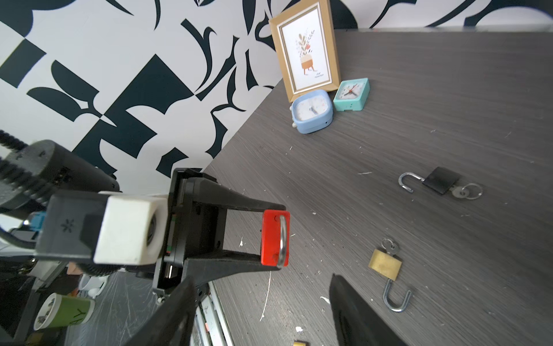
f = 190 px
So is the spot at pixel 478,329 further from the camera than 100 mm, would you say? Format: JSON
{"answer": true}
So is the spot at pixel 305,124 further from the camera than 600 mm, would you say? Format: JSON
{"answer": false}
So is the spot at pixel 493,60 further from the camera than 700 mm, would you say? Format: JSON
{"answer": false}
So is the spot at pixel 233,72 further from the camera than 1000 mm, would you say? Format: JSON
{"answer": false}
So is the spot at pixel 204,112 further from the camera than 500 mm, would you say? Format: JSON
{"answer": true}
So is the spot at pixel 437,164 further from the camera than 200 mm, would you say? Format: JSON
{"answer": true}
